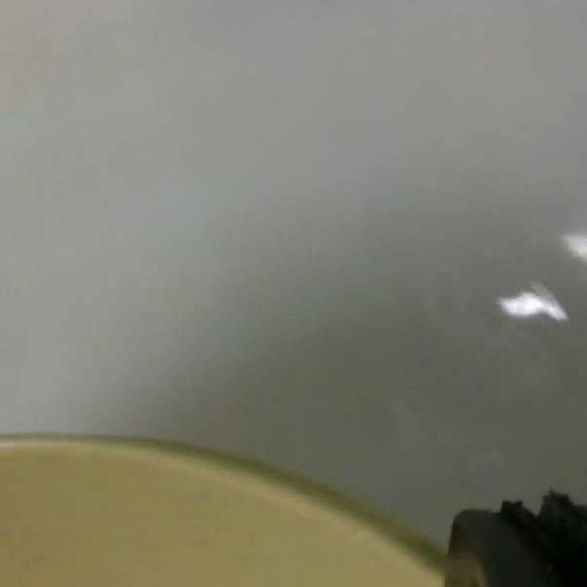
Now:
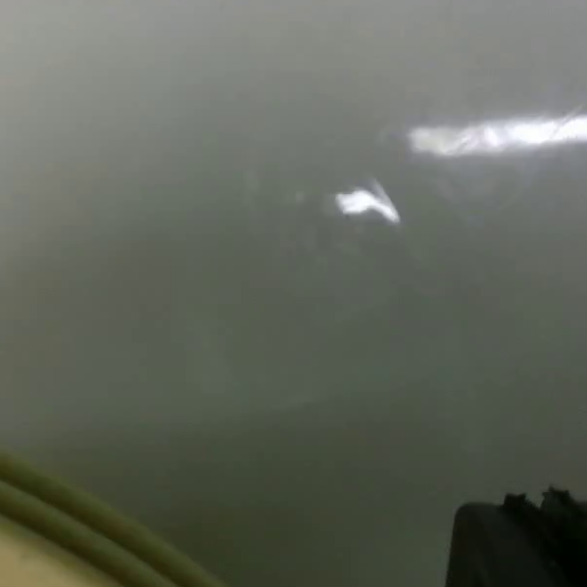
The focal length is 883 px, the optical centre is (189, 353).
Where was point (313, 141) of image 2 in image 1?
[477, 255]
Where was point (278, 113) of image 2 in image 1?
[447, 236]
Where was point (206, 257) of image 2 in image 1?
[396, 351]
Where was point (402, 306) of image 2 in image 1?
[565, 381]
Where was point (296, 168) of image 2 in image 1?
[465, 277]
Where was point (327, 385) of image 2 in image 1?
[507, 450]
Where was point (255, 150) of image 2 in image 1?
[430, 266]
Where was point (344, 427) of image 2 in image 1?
[524, 485]
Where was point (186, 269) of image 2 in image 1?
[380, 362]
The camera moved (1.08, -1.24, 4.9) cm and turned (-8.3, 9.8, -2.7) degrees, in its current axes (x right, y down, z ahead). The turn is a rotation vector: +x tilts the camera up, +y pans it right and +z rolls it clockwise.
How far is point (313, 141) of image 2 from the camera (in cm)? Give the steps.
Match in image 1: (477, 255)
Lens distortion: small
Without the rotation = (477, 255) rotated by (8.3, -9.8, 2.7) degrees = (329, 139)
Disparity in x = 329 - 313 = 16 px
Pixels from centre = 329 - 189 = 140 px
Depth = (focal length * move right - pixels from centre * move ahead) / disparity = (883 * 1.08 - 140 * 4.9) / 16 = (953.64 - 686) / 16 = 267.64 / 16 = 16.7 cm
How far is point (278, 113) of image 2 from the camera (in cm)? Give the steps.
Match in image 1: (447, 236)
Lens distortion: small
Without the rotation = (447, 236) rotated by (8.3, -9.8, 2.7) degrees = (302, 118)
Disparity in x = 302 - 278 = 24 px
Pixels from centre = 302 - 189 = 113 px
Depth = (focal length * move right - pixels from centre * move ahead) / disparity = (883 * 1.08 - 113 * 4.9) / 24 = (953.64 - 553.7) / 24 = 399.94 / 24 = 16.7 cm
